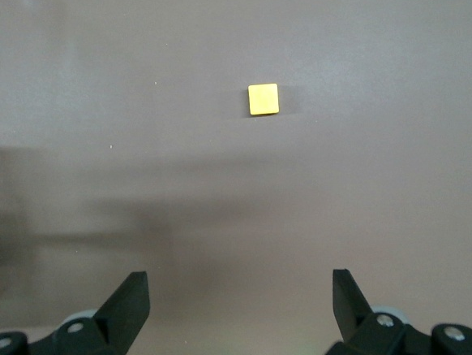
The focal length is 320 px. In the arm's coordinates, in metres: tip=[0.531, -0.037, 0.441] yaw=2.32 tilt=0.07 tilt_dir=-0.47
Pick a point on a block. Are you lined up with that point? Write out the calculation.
Block: pixel (263, 99)
Going straight down, the gripper lands at: (269, 159)
Error right in the image: about -0.007 m
Error up in the image: about 0.112 m
Image right, in the arm's axes = (cos(yaw), sin(yaw)) = (cos(2.32), sin(2.32)) = (-0.681, 0.732)
Image up, in the arm's axes = (-sin(yaw), cos(yaw)) = (-0.732, -0.681)
Move = error right * image right + error up * image up = -0.007 * (-0.681, 0.732) + 0.112 * (-0.732, -0.681) = (-0.077, -0.081) m
Target = tip + move = (0.531, -0.037) + (-0.077, -0.081) = (0.454, -0.118) m
Length of the move = sqrt((-0.077)^2 + (-0.081)^2) = 0.112 m
Lined up (within 0.02 m)? 0.112 >= 0.02, so no
